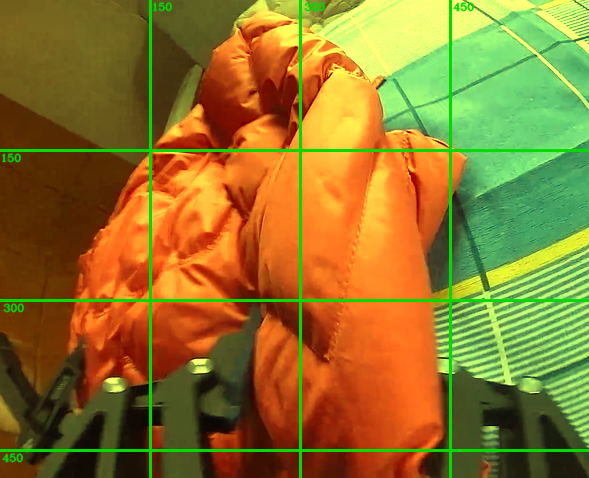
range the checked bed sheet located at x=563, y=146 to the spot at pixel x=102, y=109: 1.753 m
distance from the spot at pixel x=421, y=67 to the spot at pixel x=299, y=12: 0.570 m
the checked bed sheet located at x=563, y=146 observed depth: 0.089 m
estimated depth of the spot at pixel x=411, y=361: 0.065 m
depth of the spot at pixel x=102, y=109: 1.233 m
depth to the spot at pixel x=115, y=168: 1.454 m
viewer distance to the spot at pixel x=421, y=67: 0.160 m
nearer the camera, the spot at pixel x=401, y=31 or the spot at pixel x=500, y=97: The spot at pixel x=500, y=97
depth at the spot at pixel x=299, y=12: 0.544 m
